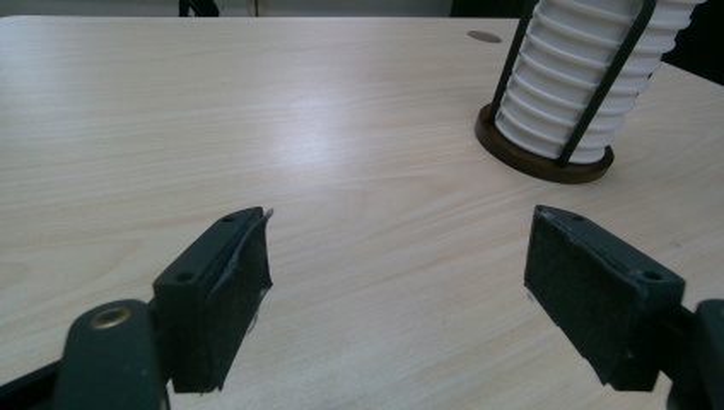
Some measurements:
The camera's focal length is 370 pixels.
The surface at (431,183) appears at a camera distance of 10in.
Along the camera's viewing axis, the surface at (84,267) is 7in out.
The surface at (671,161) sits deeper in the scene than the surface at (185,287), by 10in.
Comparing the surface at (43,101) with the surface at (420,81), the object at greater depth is the surface at (420,81).
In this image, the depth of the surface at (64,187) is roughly 8in.
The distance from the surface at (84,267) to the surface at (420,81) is 12in.
